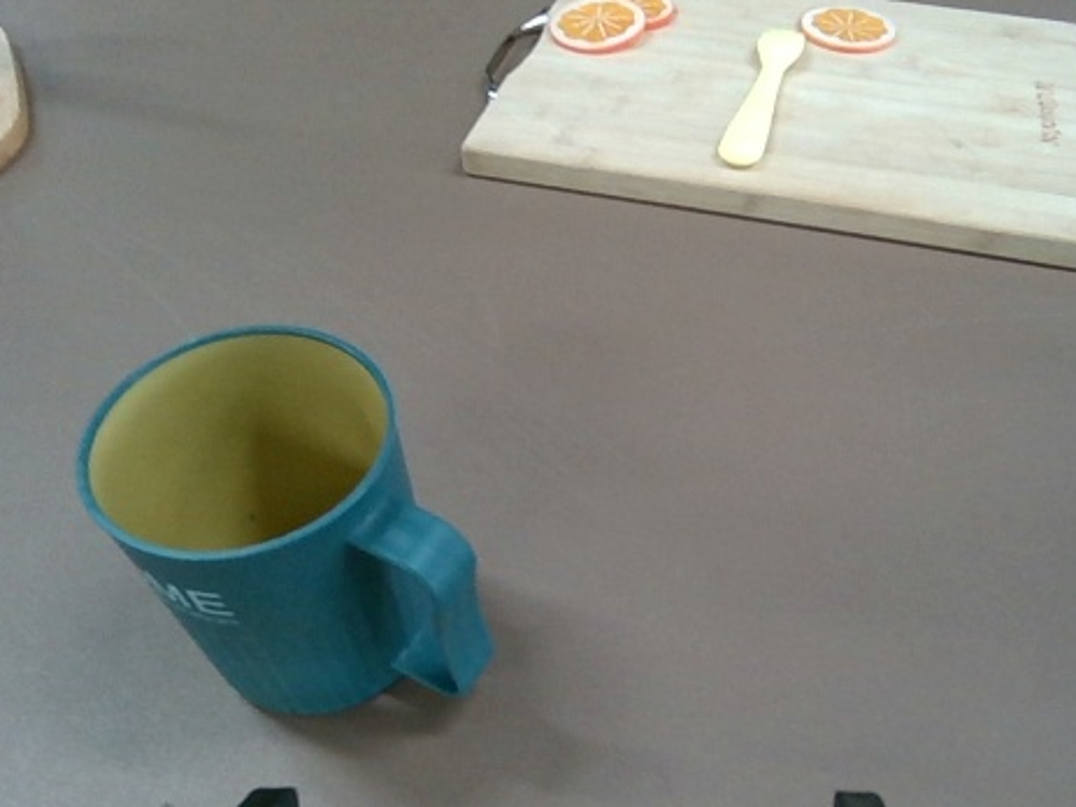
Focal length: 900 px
Q: Compared to the cup near (x=240, y=463), does the cutting board near (x=949, y=138) lie to the left or the right in this wrist-camera image?
A: right
Q: On the screen, to get to the cutting board near (x=949, y=138), which vertical direction does the cup near (x=240, y=463) need to take?
A: up
Q: Is the cup near (x=240, y=463) over 0.1 m across?
A: no
Q: Would you say the cup near (x=240, y=463) is farther from the viewer than the cutting board near (x=949, y=138), or closer to the viewer?
A: closer
